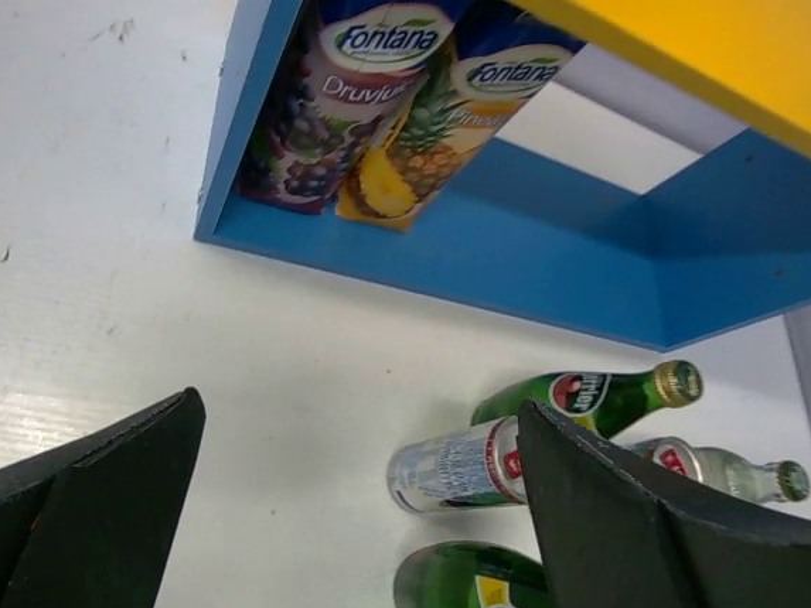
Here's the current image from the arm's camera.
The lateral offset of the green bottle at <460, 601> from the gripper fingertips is 5 cm to the right.
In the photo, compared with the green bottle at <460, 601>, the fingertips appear higher.
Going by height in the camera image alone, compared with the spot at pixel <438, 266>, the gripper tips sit lower.
